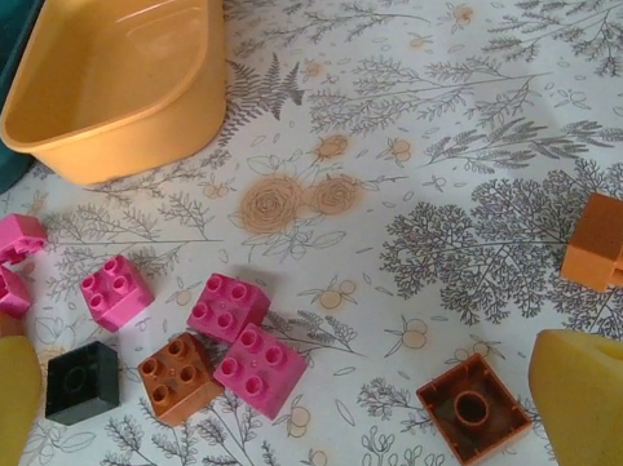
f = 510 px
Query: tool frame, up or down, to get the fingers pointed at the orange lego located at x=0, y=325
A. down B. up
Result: A. down
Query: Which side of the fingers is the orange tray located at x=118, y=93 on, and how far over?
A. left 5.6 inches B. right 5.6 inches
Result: A. left 5.6 inches
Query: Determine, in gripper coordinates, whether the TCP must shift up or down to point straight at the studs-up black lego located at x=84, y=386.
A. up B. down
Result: B. down
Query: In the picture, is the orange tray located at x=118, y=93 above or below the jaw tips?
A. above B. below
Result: A. above
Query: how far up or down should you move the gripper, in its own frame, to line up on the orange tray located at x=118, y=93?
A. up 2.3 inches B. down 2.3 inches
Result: B. down 2.3 inches
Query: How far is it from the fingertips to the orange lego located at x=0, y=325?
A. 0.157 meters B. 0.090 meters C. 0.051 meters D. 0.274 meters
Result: D. 0.274 meters
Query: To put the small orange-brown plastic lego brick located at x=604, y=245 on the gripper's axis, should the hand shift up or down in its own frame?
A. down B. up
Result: A. down
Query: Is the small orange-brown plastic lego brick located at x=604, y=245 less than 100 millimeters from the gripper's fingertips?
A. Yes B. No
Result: B. No
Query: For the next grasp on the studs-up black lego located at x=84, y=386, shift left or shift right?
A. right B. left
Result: B. left
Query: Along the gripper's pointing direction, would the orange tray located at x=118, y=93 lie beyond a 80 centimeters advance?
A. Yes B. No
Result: B. No
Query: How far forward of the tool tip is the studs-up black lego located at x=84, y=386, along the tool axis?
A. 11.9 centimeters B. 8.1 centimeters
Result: A. 11.9 centimeters
